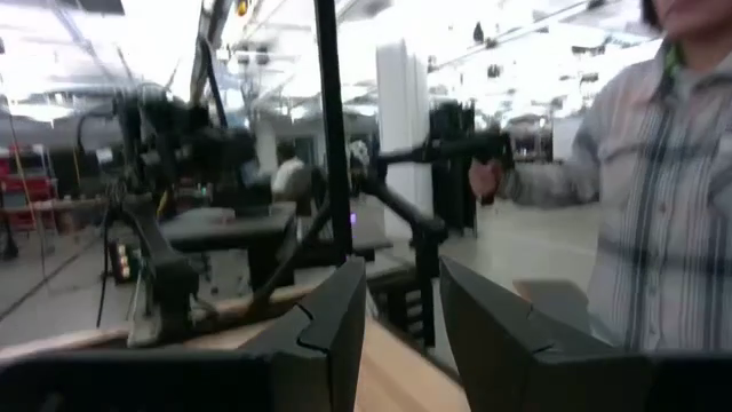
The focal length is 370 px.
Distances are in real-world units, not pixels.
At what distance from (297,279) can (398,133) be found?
10.319 feet

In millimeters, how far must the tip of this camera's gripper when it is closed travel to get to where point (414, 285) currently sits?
866

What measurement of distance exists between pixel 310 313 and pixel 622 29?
5.320 m

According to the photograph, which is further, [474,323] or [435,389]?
[435,389]

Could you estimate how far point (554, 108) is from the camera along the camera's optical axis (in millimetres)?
4480

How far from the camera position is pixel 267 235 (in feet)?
3.545

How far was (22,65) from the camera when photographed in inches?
145.20

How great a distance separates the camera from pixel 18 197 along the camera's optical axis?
358.1 cm

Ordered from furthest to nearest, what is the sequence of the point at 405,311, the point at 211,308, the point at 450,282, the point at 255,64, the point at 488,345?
the point at 255,64 > the point at 405,311 > the point at 211,308 > the point at 450,282 > the point at 488,345

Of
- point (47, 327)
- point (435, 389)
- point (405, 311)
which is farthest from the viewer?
point (47, 327)

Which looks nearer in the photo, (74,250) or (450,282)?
(450,282)

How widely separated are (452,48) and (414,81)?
1.129 metres

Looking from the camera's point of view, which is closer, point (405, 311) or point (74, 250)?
point (405, 311)

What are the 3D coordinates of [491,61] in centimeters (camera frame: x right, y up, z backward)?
(148.9, 180.8, -449.3)

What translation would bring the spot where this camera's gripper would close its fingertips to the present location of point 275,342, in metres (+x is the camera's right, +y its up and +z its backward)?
(-0.026, -0.003, 0.049)

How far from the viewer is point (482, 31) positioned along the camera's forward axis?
4384 millimetres

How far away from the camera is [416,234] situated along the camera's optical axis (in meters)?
0.985

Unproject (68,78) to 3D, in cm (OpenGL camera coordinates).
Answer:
(-311.7, 135.8, -379.1)

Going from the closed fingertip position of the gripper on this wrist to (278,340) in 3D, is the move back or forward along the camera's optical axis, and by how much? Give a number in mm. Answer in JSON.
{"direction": "back", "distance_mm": 48}

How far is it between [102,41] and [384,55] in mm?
2785

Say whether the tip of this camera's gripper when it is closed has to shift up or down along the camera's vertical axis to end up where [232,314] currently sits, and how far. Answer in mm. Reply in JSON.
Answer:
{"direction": "down", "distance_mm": 194}

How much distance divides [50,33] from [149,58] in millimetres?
1299

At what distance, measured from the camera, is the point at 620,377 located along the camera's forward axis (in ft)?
0.130

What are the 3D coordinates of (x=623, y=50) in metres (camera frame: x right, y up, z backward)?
(2.917, 1.815, -4.192)

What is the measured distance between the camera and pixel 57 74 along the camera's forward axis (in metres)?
3.765

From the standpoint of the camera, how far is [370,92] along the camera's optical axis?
4.220m

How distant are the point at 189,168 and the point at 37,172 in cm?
424.1
